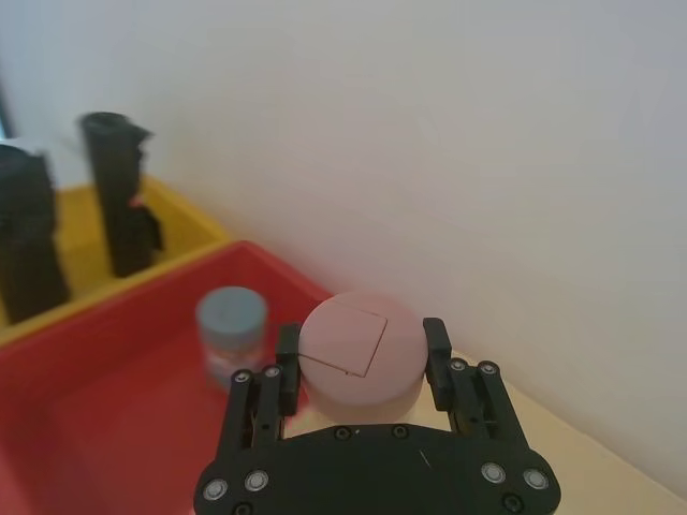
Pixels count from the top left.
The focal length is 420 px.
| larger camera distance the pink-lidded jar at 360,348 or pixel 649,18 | Pixel 649,18 |
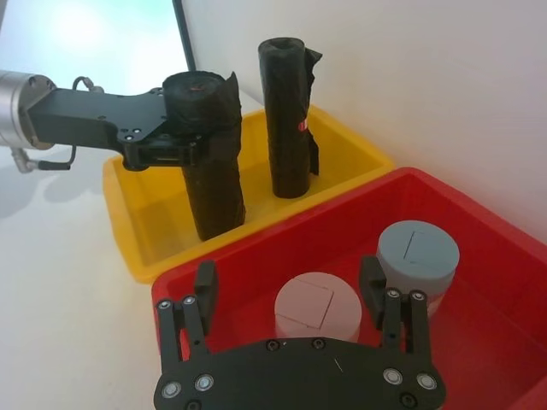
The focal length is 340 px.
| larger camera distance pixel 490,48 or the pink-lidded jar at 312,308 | Pixel 490,48 |
